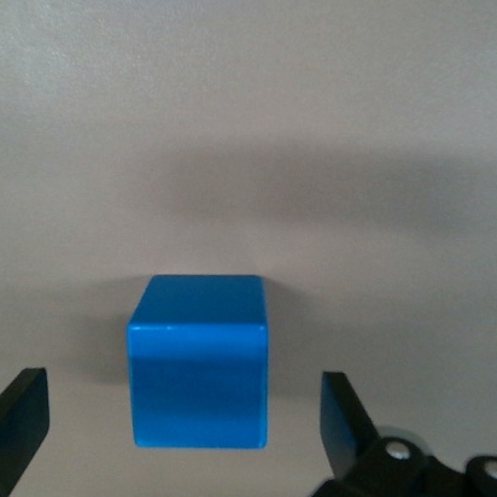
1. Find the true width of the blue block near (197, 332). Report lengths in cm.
4.6 cm.
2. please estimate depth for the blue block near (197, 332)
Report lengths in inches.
6.1 in.
